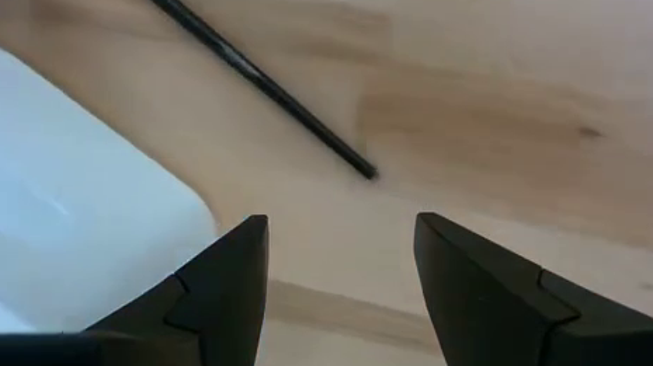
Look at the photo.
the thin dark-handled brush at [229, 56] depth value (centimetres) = 15
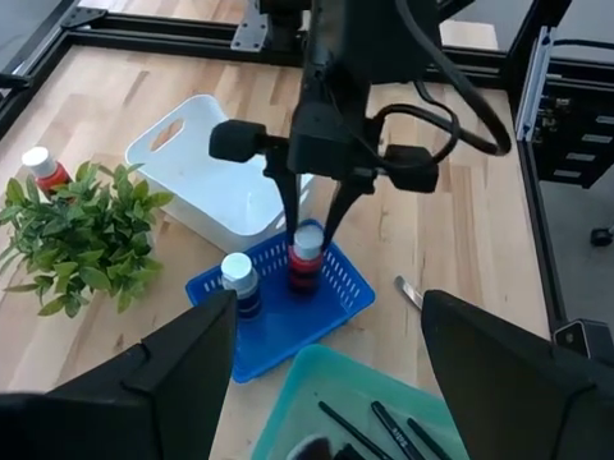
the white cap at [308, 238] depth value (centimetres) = 38
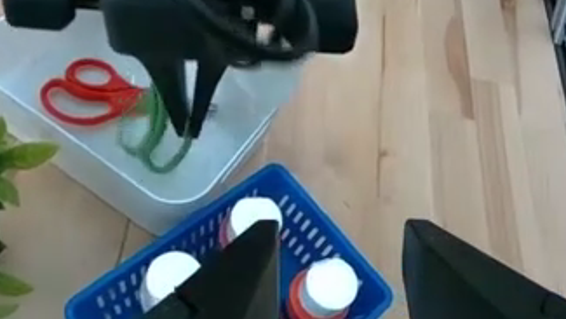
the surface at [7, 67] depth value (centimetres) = 39
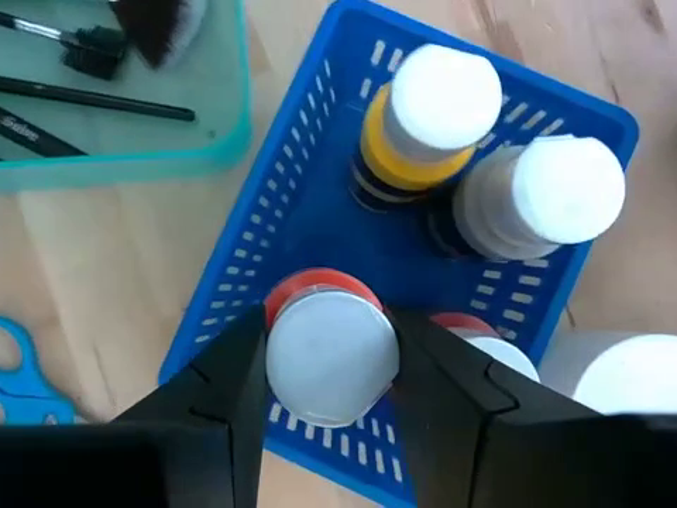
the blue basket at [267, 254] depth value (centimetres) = 20
